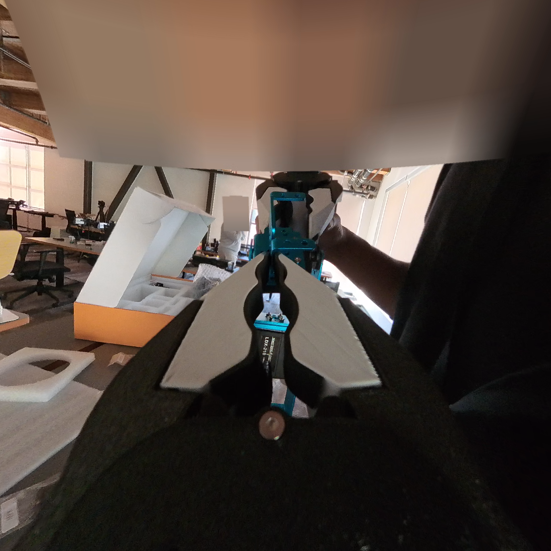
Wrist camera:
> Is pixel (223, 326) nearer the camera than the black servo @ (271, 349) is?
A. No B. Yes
B
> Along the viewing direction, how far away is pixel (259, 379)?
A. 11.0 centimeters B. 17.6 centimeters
B
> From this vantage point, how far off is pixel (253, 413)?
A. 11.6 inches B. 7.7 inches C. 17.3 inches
B
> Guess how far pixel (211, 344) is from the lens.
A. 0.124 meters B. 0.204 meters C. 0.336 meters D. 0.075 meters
D
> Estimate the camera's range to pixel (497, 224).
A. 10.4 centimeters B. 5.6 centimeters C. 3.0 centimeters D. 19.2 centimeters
D
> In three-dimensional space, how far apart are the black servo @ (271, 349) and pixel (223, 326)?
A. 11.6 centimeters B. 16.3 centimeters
A
